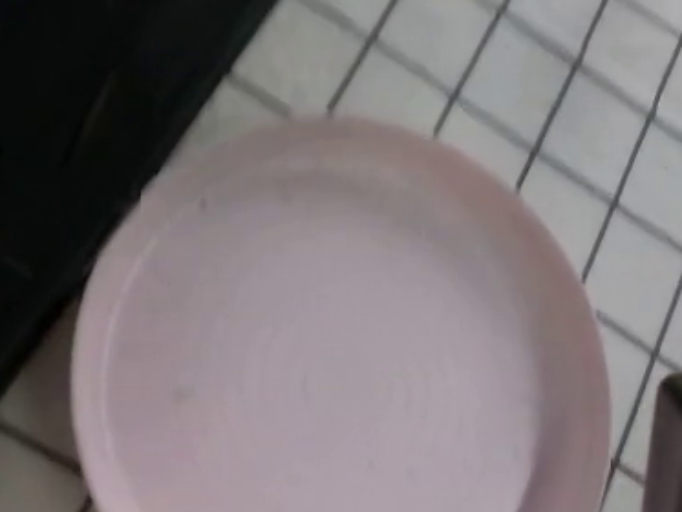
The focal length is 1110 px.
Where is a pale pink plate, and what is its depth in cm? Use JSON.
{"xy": [337, 366], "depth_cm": 38.3}
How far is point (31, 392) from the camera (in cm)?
34.8
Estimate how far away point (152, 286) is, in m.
0.363
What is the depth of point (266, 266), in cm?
38.4
